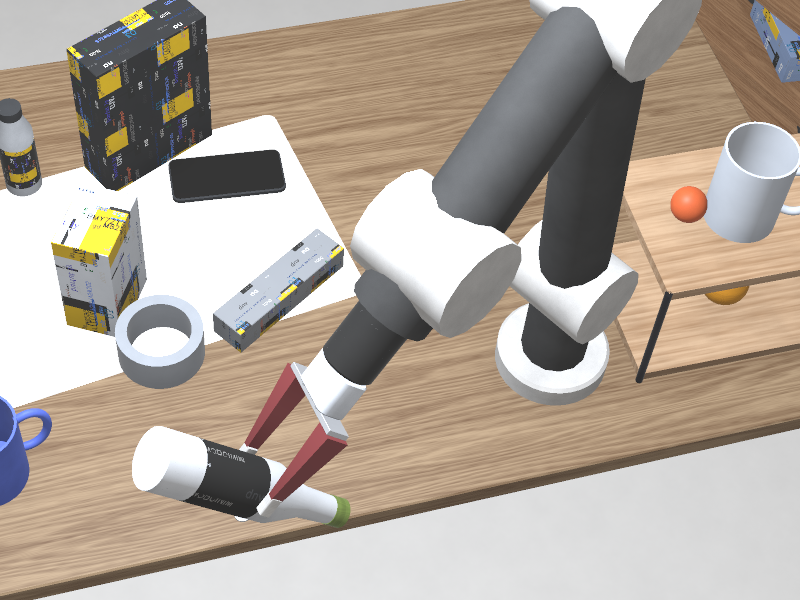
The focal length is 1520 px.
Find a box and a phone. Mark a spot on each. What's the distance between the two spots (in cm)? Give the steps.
Box: pixel (99, 258), depth ≈ 172.3 cm
Phone: pixel (226, 176), depth ≈ 199.9 cm
Difference across the image ≈ 16.1 cm
Depth difference = 199.9 − 172.3 = 27.6 cm
Straight-line distance = √(difference across the image² + depth difference²) = √(16.1² + 27.6²) = 32.0 cm
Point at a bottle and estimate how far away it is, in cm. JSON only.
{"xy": [18, 150], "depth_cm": 189.9}
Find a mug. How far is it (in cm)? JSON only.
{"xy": [17, 448], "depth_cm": 166.4}
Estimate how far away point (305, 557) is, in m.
2.512
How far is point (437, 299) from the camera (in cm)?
130.1
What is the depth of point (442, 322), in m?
1.316
